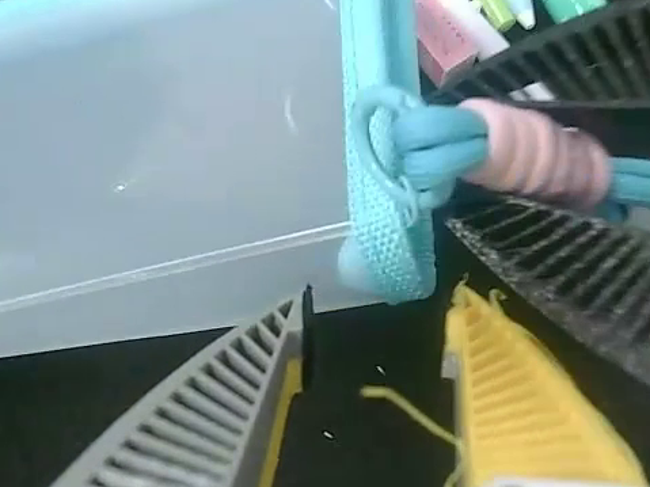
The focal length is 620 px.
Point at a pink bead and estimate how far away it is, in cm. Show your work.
Location: (543, 162)
Endpoints: (523, 194), (542, 115)
Size in pixels = √((542 - 523)² + (194 - 115)²) = 81 px
Physical size ≈ 1.5 cm
Depth = focal length × physical size / size in pixels = 620 × 1.5 / 81 = 11.5 cm
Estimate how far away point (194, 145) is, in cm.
25.8
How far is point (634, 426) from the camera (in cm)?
20.9
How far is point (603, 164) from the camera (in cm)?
12.1
